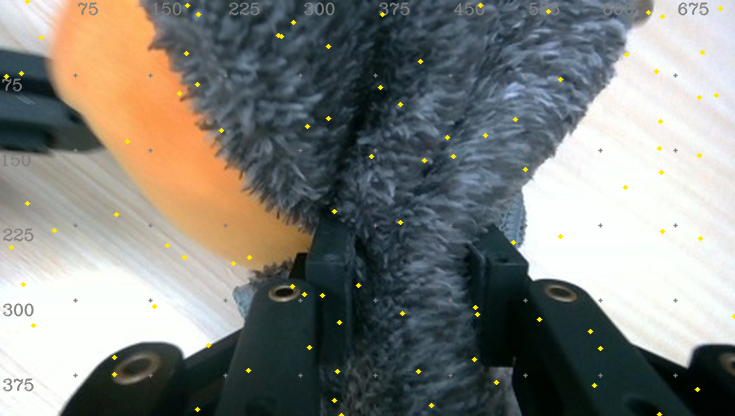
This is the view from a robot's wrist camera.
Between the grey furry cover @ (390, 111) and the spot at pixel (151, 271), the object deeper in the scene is the spot at pixel (151, 271).
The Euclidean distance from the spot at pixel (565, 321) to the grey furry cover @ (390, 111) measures 5.2 centimeters.
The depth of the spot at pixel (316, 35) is 6.7 centimeters.
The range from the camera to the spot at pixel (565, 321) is 6.2 centimeters.
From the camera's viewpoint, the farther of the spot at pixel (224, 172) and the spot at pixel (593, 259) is the spot at pixel (593, 259).
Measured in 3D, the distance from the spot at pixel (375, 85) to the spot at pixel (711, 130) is 25.2 centimeters.
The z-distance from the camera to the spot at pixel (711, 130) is 22.5 centimeters.
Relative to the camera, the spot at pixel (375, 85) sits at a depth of 8.0 centimeters.
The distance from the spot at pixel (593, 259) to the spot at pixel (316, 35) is 18.7 centimeters.
